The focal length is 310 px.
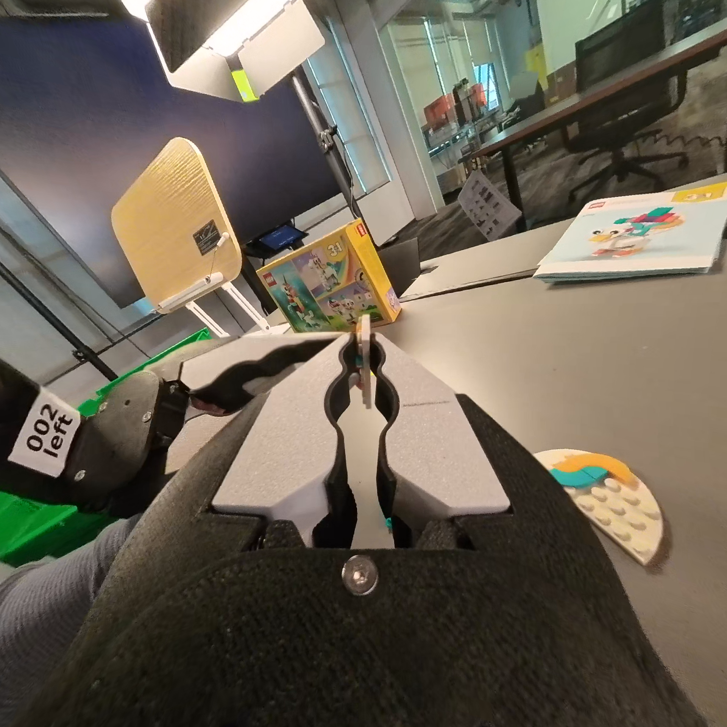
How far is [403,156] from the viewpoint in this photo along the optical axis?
15.592 feet

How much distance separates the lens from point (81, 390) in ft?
7.459

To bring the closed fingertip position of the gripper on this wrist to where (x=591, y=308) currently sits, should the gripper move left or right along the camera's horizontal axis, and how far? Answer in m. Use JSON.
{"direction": "right", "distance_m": 0.198}

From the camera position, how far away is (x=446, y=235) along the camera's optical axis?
3.581 metres

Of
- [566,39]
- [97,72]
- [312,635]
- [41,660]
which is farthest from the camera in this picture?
[566,39]

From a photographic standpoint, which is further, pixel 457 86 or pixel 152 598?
pixel 457 86

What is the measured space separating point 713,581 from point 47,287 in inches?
127.17

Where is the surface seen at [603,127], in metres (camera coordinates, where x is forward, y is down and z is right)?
(1.999, -1.547, 1.572)

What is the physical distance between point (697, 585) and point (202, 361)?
24.1cm

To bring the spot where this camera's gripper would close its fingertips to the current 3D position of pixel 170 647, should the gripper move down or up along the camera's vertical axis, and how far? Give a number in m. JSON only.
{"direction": "down", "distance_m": 0.053}

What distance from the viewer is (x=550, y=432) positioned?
0.188 m

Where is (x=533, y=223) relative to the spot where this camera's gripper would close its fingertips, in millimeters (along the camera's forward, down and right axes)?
(2382, -1149, 1415)

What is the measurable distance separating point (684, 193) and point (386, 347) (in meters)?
0.431

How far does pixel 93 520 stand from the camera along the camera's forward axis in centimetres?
30.3

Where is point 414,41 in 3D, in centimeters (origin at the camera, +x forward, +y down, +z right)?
(474.0, -500.4, 79.7)

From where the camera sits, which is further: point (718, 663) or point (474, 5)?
point (474, 5)

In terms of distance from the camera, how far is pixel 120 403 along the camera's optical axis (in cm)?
17.6

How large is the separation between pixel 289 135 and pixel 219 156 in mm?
514

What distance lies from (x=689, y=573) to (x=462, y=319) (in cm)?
27.4

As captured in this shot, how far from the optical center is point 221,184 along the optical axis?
5.169 feet

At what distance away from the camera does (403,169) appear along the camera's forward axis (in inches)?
191.73

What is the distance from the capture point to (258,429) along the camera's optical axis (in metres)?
0.083

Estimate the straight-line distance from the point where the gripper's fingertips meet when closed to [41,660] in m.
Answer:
0.292

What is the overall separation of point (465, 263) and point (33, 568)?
1.932 feet

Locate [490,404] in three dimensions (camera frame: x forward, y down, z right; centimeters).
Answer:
(22.9, 3.1, 9.6)

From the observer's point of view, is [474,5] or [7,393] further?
[474,5]

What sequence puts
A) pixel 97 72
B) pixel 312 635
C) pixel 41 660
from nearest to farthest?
1. pixel 312 635
2. pixel 41 660
3. pixel 97 72
